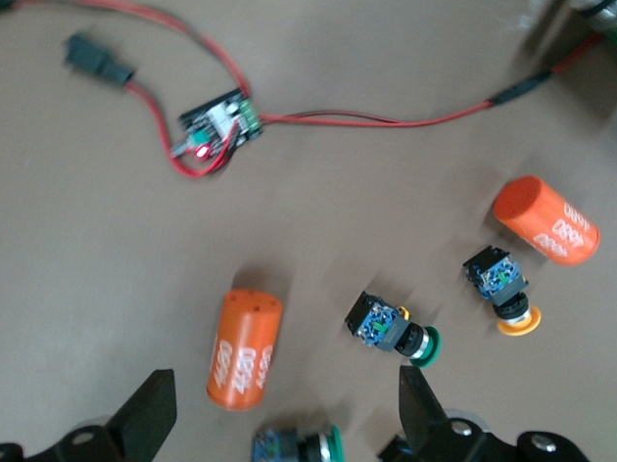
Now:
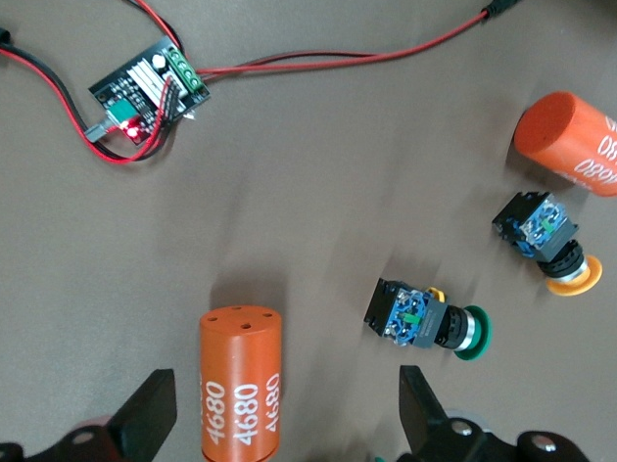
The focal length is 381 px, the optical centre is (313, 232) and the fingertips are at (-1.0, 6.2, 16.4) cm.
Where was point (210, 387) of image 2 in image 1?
[222, 345]
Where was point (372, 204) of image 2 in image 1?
[369, 234]
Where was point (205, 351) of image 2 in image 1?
[223, 319]
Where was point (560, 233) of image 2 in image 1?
[512, 286]
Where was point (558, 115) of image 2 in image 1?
[527, 194]
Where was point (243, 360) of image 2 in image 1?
[249, 331]
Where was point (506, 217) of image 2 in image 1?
[473, 264]
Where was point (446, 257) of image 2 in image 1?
[419, 285]
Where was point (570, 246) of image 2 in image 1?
[518, 297]
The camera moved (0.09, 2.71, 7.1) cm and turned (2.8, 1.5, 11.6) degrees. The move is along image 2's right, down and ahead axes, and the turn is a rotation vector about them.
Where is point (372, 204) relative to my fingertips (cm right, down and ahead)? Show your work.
In image 1: (369, 234)
Lens distortion: small
Without the rotation = (369, 234) rotated by (-2.8, -1.5, -11.6) degrees = (360, 242)
Parallax in y = 242 - 204 = 38 px
Pixels from centre = 242 - 232 = 10 px
Depth = (focal length · move down - pixels from centre · move ahead) / parallax = (381 · 2.71 - 10 · 7.1) / 38 = (1032.51 - 71) / 38 = 961.51 / 38 = 25.3 cm
Right of the camera = (x - centre x) · depth / focal length = (372 - 313) · 25.3 / 381 = 3.9 cm
Down from the camera = (y - centre y) · depth / focal length = (204 - 232) · 25.3 / 381 = -1.9 cm
From the fingertips = (right, down, depth) - fingertips = (3.9, -1.9, 25.3) - (-1.0, 6.2, 16.4) = (4.9, -8.1, 8.9) cm
Is that point where the fingertips would close? no
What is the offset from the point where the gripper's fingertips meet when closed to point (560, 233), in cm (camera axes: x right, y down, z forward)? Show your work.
In image 1: (512, 286)
Lens distortion: small
Without the rotation = (512, 286) rotated by (-2.8, -1.5, -11.6) degrees = (509, 264)
Parallax in x = 509 - 560 = -51 px
Pixels from centre = 509 - 313 = 196 px
Depth = (focal length · move right - pixels from centre · move ahead) / parallax = (381 · 0.09 - 196 · 7.1) / (-51) = (34.29 - 1391.6) / (-51) = -1357.31 / (-51) = 26.6 cm
Right of the camera ≈ 17.4 cm
Down from the camera ≈ 0.1 cm
From the fingertips = (right, down, depth) - fingertips = (17.4, 0.1, 26.6) - (-1.0, 6.2, 16.4) = (18.4, -6.1, 10.2) cm
Is that point where the fingertips would close? no
